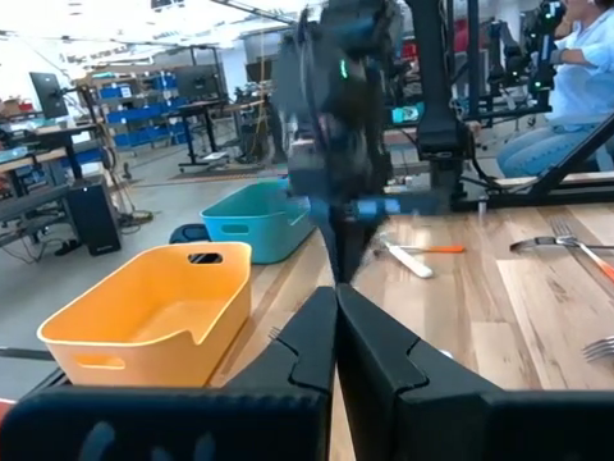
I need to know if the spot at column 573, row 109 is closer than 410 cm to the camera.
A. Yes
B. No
A.
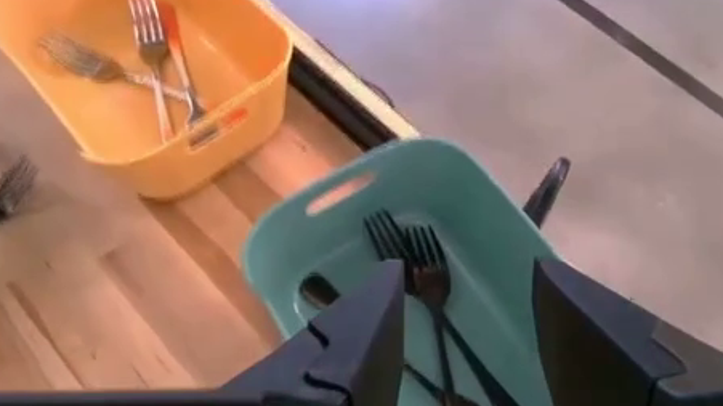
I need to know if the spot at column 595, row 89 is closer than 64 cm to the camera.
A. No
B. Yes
A.
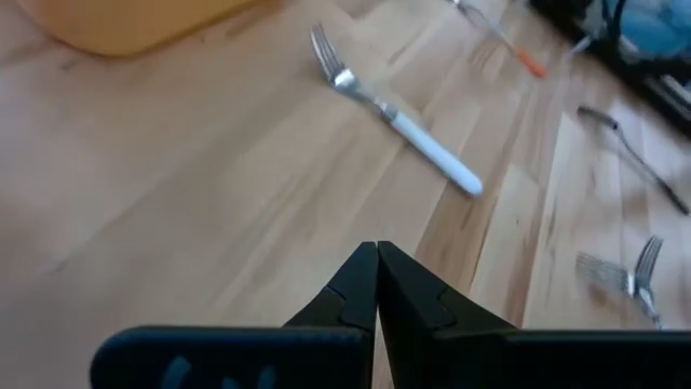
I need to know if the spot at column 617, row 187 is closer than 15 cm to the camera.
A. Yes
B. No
B.
